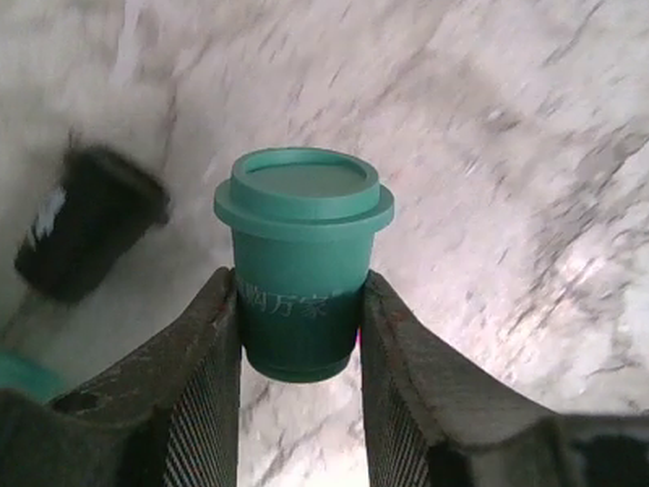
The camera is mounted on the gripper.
The camera sees point (70, 25) at a depth of 20.8cm.
Point (484, 81) is at a depth of 23.1cm.
Measured from the camera, point (86, 189) is 17.7cm away.
Subtracting the depth of point (398, 336) from that of point (505, 81) gives 13.1cm.
distance from point (550, 260) to point (505, 81) is roughly 6.8cm
Relative to the camera, point (550, 260) sits at a depth of 23.4cm.
The distance between the lens and point (278, 168) is 13.3cm.
The direct distance between point (86, 189) and point (484, 81) works out to 14.4cm.
